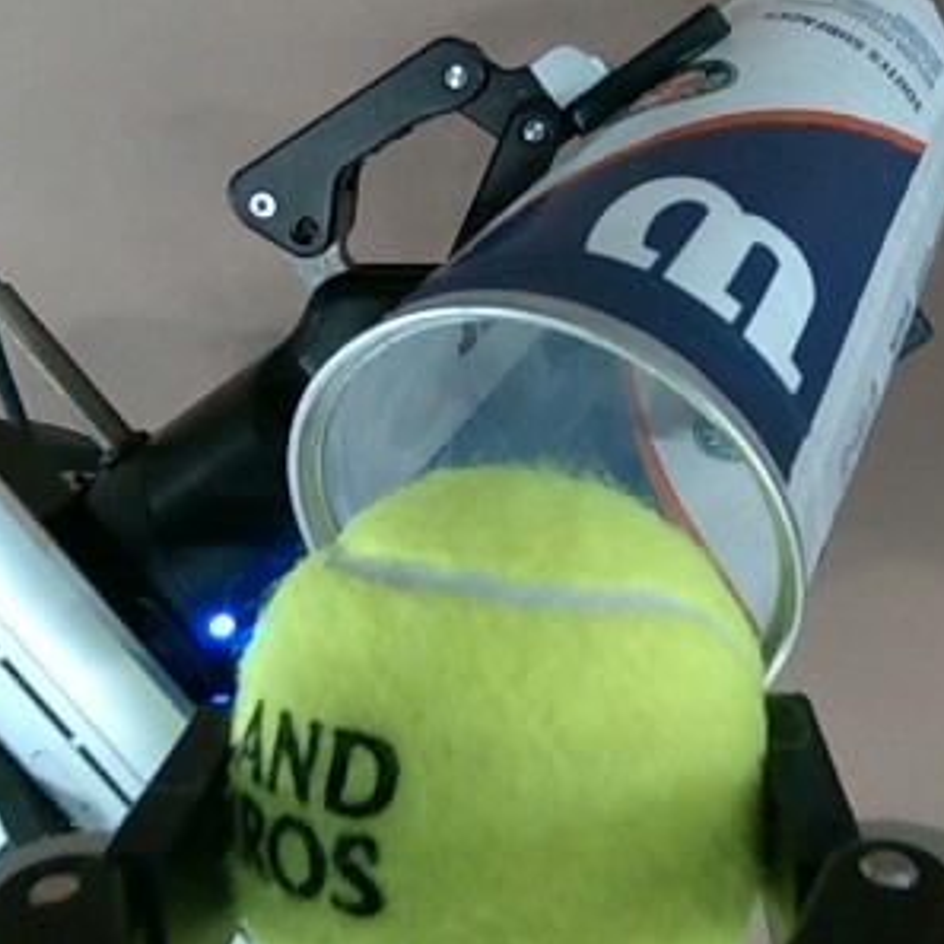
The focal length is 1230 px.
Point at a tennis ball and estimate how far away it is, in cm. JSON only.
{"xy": [497, 707], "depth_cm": 12.0}
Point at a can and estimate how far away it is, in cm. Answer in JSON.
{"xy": [681, 322], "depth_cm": 16.9}
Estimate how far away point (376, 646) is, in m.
0.124
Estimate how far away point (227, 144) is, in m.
0.441
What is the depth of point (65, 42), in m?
0.450
